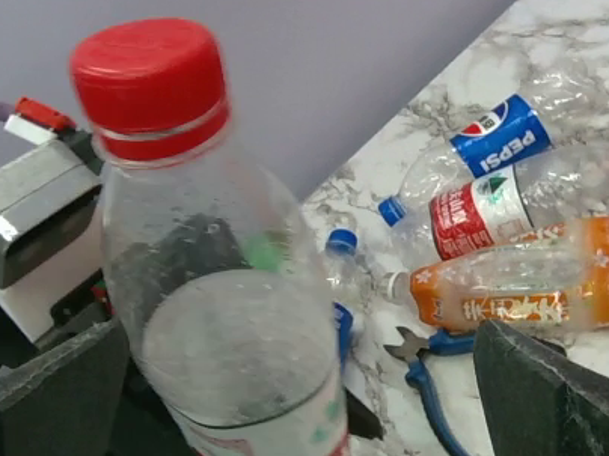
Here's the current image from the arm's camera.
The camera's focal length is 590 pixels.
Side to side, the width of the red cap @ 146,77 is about 29mm.
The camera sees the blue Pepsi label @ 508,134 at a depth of 547mm.
